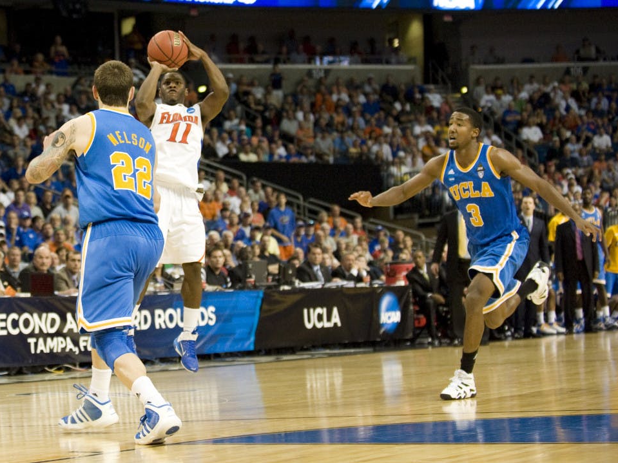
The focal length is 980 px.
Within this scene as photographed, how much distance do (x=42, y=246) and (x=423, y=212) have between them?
12.6m

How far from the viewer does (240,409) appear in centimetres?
651

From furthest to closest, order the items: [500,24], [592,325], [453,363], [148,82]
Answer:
[500,24] → [592,325] → [453,363] → [148,82]

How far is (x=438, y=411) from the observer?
602cm

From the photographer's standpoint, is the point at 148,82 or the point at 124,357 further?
the point at 148,82

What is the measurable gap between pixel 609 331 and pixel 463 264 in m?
3.69

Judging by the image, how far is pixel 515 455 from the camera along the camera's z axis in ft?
13.8

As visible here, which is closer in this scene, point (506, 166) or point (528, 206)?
point (506, 166)

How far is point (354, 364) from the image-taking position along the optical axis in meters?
10.6

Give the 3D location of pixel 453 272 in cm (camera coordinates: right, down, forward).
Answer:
(196, 55, 1332)

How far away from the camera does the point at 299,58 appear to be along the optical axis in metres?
27.0

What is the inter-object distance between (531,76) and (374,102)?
223 inches

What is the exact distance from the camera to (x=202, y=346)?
1172 cm

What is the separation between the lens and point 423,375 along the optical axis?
8.85 m

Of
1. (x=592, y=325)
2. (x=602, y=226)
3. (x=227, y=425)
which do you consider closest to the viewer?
(x=227, y=425)

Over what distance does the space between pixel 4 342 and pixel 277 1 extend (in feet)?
51.8

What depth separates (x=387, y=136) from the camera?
23559 mm

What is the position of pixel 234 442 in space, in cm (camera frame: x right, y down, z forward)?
(-37, 106, 497)

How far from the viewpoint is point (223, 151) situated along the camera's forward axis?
67.2ft

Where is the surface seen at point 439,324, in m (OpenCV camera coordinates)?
(1.91, 1.36, 14.43)

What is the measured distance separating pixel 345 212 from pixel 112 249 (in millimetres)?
16953

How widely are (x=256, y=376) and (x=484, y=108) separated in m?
19.2
